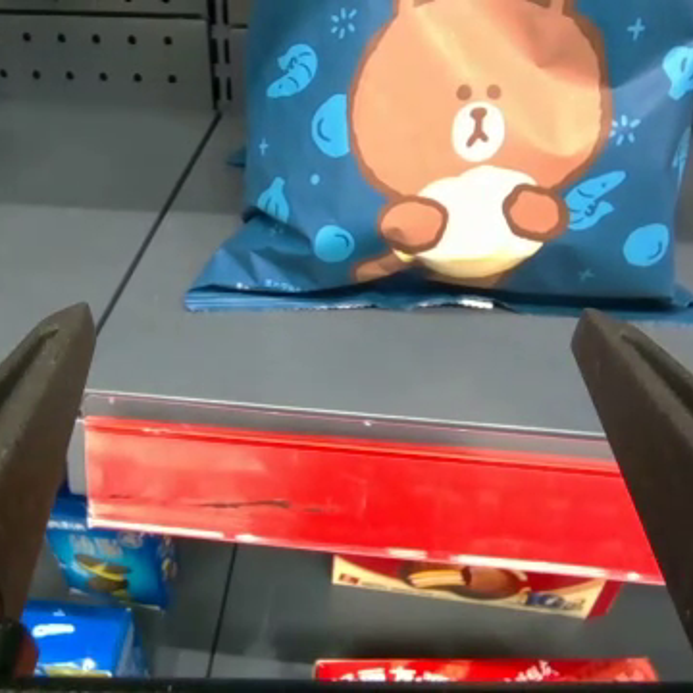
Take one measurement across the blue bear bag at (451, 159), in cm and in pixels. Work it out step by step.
Actual size: about 15.4 cm
Opposite edges: (247, 159), (686, 159)
Size in pixels = 686 - 247 = 439 px
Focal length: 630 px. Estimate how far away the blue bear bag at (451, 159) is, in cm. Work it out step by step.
Distance from the camera = focal length * actual size / size in pixels = 630 * 15.4 / 439 = 22.1 cm
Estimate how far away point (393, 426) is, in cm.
20.2
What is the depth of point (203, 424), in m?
0.212
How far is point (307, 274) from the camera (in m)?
0.241
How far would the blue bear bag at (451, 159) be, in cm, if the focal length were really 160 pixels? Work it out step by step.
Distance from the camera = focal length * actual size / size in pixels = 160 * 15.4 / 439 = 5.6 cm
